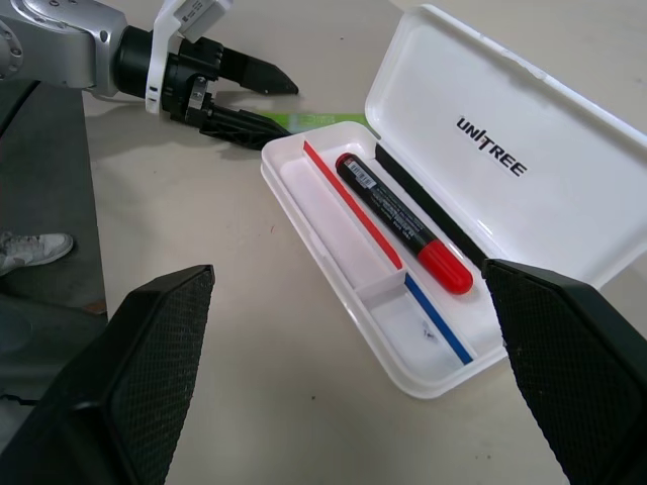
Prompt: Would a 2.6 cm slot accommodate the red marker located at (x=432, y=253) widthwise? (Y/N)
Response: Y

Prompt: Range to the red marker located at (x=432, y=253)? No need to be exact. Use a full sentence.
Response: The camera sees the red marker located at (x=432, y=253) at a depth of 9 in.

